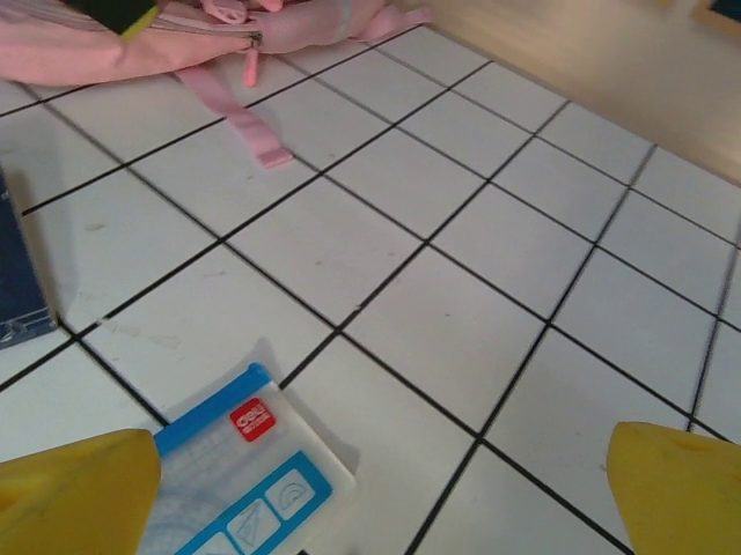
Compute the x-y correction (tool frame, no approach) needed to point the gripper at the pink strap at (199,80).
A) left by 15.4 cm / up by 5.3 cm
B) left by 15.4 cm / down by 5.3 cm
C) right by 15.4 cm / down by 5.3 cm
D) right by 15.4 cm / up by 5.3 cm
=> A)
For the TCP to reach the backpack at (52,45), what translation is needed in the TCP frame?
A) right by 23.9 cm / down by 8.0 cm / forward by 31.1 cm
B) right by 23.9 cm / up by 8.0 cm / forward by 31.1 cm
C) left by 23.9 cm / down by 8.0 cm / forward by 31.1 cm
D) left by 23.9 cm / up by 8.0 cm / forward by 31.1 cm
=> D)
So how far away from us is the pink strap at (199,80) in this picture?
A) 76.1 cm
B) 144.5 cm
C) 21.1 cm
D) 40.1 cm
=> D)
